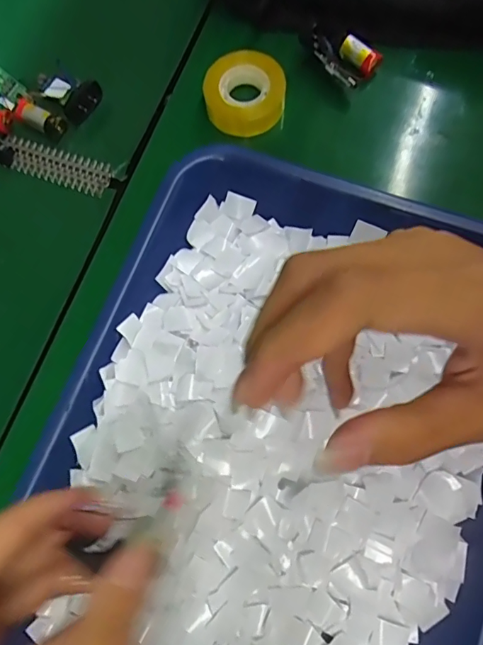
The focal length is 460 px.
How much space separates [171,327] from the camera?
0.906 ft

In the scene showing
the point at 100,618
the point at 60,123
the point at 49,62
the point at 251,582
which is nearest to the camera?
the point at 100,618

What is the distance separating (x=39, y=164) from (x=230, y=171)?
0.147 metres

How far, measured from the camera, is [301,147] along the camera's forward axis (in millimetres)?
375

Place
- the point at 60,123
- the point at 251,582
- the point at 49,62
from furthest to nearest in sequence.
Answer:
the point at 49,62 → the point at 60,123 → the point at 251,582

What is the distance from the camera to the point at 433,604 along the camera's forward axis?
237 millimetres

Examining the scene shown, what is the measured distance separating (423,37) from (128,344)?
310 mm

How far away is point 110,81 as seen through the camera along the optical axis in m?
0.442

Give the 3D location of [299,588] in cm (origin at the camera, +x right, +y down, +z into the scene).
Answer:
(3.2, 14.4, 25.0)

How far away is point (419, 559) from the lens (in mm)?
242

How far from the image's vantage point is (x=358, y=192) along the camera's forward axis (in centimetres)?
28.4

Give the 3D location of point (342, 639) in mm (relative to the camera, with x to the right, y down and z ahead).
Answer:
(54, 169, 245)

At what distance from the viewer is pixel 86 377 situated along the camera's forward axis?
0.259 metres

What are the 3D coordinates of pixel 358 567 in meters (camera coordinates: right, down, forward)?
(0.063, 0.131, 0.247)

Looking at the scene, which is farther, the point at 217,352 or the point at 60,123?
the point at 60,123

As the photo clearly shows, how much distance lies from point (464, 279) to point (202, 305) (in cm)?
17.4

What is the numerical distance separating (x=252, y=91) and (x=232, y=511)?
0.947ft

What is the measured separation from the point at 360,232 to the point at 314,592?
21.0 centimetres

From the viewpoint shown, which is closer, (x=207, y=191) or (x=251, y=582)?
(x=251, y=582)

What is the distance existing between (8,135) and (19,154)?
16 millimetres

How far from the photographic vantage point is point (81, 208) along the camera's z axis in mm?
333

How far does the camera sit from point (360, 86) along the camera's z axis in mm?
341
